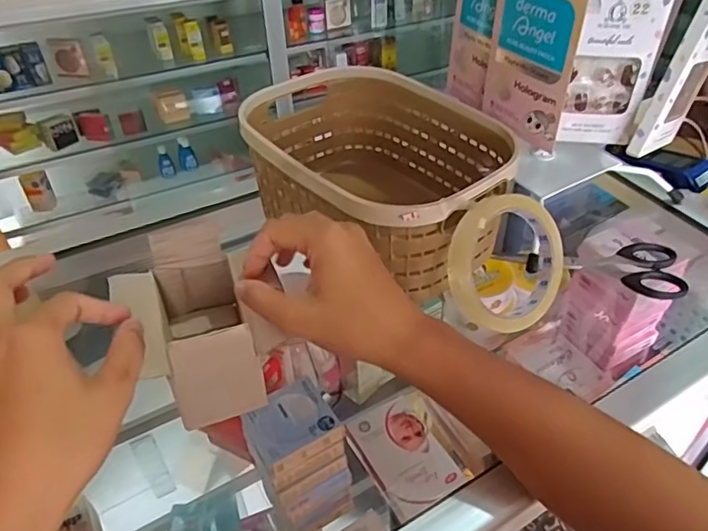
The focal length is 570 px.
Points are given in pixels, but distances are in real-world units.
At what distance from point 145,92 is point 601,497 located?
68.25 inches

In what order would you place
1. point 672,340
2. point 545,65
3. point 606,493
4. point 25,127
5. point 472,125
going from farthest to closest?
point 25,127, point 672,340, point 472,125, point 545,65, point 606,493

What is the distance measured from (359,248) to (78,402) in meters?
0.161

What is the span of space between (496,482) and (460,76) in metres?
0.338

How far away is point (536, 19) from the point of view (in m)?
0.392

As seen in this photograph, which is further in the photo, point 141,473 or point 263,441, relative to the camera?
point 141,473

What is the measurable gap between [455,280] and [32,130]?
5.396 feet

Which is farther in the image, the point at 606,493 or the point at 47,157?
the point at 47,157

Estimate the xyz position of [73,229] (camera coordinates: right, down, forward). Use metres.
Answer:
(-0.874, -0.114, 1.876)

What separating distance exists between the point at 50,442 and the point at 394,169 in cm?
37.8

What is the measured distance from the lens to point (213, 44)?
1739 mm

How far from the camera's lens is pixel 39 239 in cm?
182.1

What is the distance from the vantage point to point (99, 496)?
721mm

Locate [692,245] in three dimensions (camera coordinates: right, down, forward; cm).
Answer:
(32.3, -1.9, 51.8)

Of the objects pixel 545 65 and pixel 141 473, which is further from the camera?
pixel 141 473

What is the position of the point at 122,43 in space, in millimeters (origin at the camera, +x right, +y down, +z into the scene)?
(-644, -622, 1662)

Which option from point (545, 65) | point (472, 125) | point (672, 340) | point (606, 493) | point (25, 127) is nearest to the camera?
point (606, 493)

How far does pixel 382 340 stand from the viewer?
320 millimetres

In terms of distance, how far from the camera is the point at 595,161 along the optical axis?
0.515 metres

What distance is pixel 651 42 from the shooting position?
0.385 meters

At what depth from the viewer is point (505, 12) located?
41.3 centimetres

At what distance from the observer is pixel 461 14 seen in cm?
46.9

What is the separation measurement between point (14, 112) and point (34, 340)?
1629 mm
